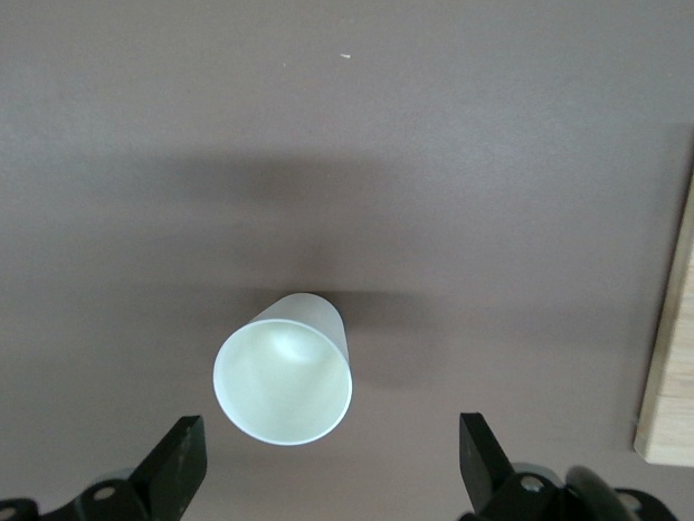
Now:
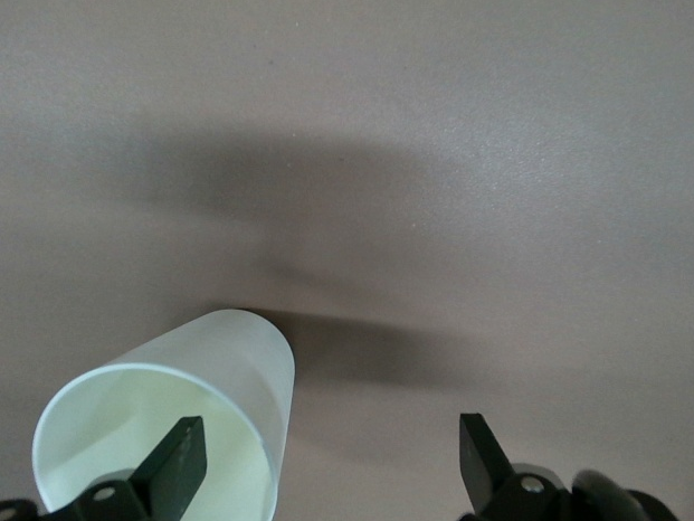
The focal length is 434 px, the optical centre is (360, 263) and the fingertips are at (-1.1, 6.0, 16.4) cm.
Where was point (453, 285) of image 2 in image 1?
[442, 261]
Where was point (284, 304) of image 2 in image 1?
[332, 285]
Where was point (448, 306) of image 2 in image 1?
[440, 276]
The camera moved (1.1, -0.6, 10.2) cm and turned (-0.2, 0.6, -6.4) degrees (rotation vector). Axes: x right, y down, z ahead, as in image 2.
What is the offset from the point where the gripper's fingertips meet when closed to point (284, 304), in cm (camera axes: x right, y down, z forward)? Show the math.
In image 1: (332, 285)
Lens distortion: small
Corrected for the turn = (332, 285) rotated by (0.2, -0.6, 6.4) degrees = (325, 280)
Parallax in x = 325 - 284 = 41 px
Pixels from centre = 325 - 360 = -35 px
Depth = (focal length * move right - pixels from centre * move ahead) / parallax = (434 * 1.1 - (-35) * 10.2) / 41 = (477.4 - (-357)) / 41 = 834.4 / 41 = 20.4 cm
Right of the camera = (x - centre x) * depth / focal length = (284 - 360) * 20.4 / 434 = -3.6 cm
Down from the camera = (y - centre y) * depth / focal length = (304 - 263) * 20.4 / 434 = 1.9 cm
From the fingertips = (right, down, depth) - fingertips = (-3.6, 1.9, 20.4) - (-1.1, 6.0, 16.4) = (-2.5, -4.1, 4.0) cm
Is that point where the fingertips would close? no
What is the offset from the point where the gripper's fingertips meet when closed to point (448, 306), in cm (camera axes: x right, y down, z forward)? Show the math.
In image 1: (440, 276)
Lens distortion: small
Corrected for the turn = (440, 276) rotated by (0.2, -0.6, 6.4) degrees = (433, 283)
Parallax in y = 283 - 306 = -23 px
Pixels from centre = 283 - 263 = 20 px
Depth = (focal length * move down - pixels from centre * move ahead) / parallax = (434 * (-0.6) - 20 * 10.2) / (-23) = (-260.4 - 204) / (-23) = -464.4 / (-23) = 20.2 cm
Right of the camera = (x - centre x) * depth / focal length = (448 - 360) * 20.2 / 434 = 4.1 cm
Down from the camera = (y - centre y) * depth / focal length = (306 - 263) * 20.2 / 434 = 2.0 cm
From the fingertips = (right, down, depth) - fingertips = (4.1, 2.0, 20.2) - (-1.1, 6.0, 16.4) = (5.2, -4.0, 3.8) cm
Is that point where the fingertips would close? no
